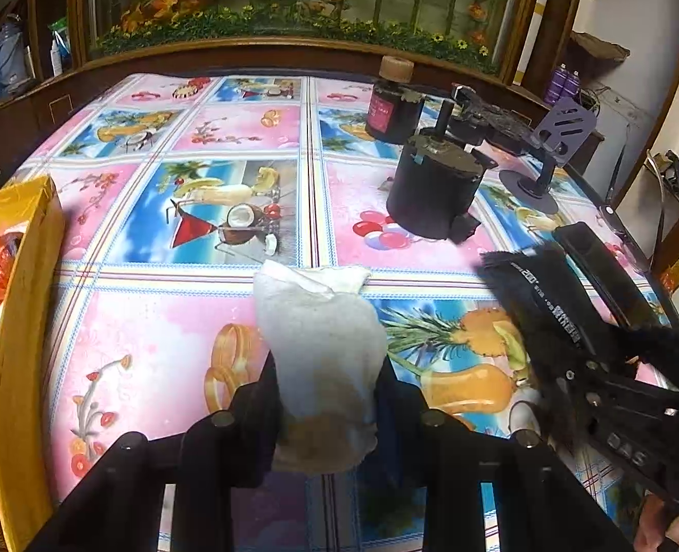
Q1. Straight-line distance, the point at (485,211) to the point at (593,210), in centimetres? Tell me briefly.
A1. approx 22.8cm

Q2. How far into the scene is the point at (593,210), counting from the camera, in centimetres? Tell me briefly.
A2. It's roughly 32.4cm from the lens.

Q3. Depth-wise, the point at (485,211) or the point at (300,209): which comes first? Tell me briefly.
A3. The point at (300,209) sits closer.

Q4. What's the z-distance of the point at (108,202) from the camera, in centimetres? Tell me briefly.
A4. I'd say 20.1cm.

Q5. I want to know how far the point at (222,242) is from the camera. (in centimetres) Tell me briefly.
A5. 19.1cm from the camera.

